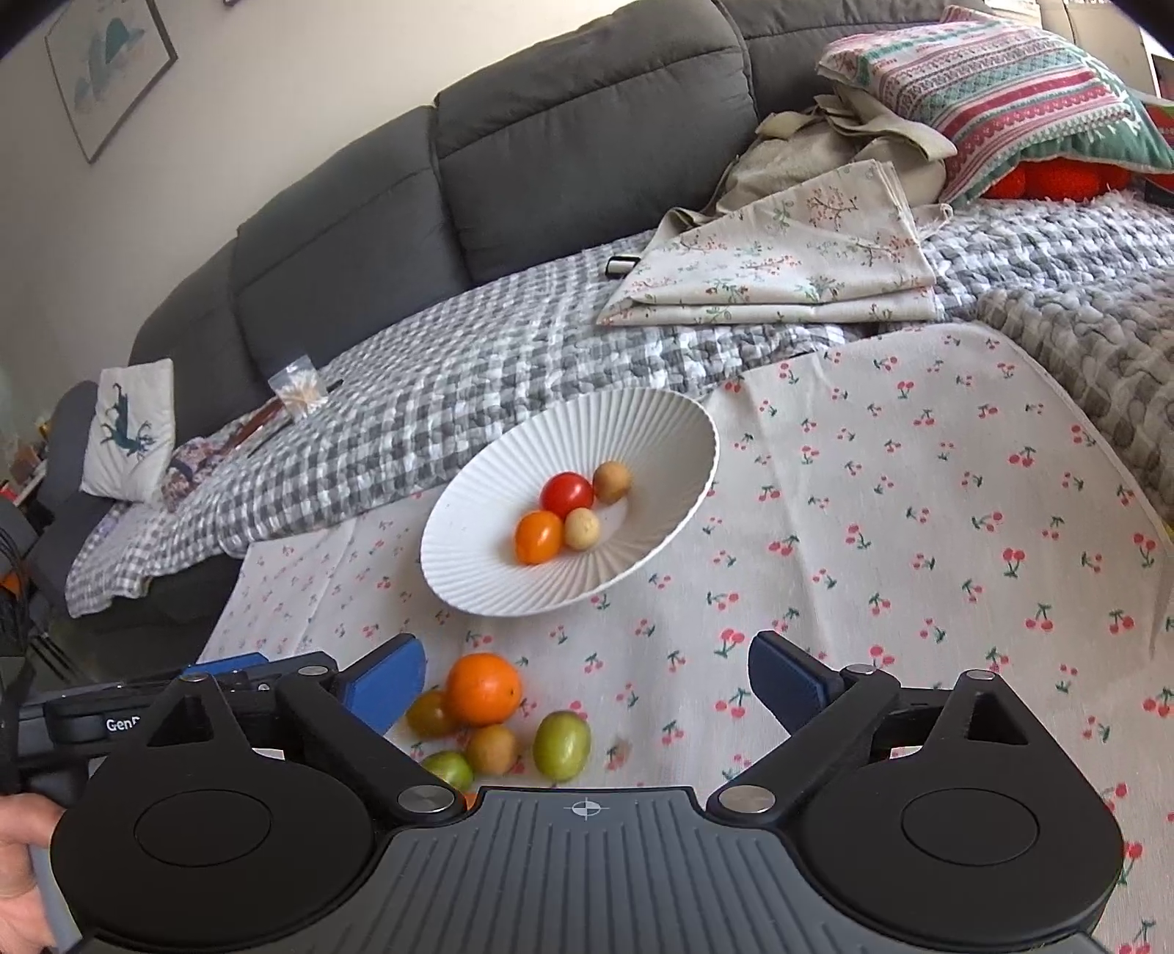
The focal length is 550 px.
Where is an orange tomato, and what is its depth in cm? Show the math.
Pixel: (483, 690)
Edges: (445, 690), (522, 690)
Apparent size = 522 - 445 = 77 px
Actual size: about 4.1 cm
Distance = focal length * actual size / apparent size = 550 * 4.1 / 77 = 29.3 cm
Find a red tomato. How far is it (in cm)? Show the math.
Pixel: (569, 492)
Edges: (540, 505), (591, 483)
Apparent size = sqrt((591 - 540)^2 + (505 - 483)^2) = 56 px
Actual size: about 3.8 cm
Distance = focal length * actual size / apparent size = 550 * 3.8 / 56 = 37.3 cm
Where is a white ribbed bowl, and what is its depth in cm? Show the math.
Pixel: (666, 439)
Edges: (429, 584), (711, 419)
Apparent size = sqrt((711 - 429)^2 + (584 - 419)^2) = 327 px
Actual size: about 21.2 cm
Distance = focal length * actual size / apparent size = 550 * 21.2 / 327 = 35.7 cm
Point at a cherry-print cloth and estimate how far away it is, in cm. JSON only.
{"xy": [915, 508], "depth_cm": 26.8}
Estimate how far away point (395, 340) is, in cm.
85.2
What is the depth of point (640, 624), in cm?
29.9
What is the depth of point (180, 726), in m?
0.066
